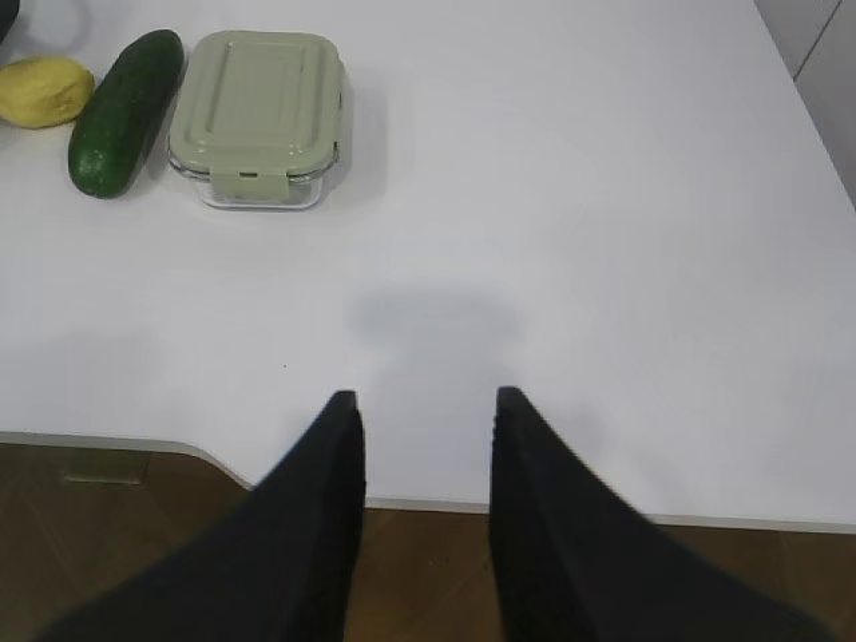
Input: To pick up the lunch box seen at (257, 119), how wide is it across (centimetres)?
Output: 10.7
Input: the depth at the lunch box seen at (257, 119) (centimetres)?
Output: 41.6
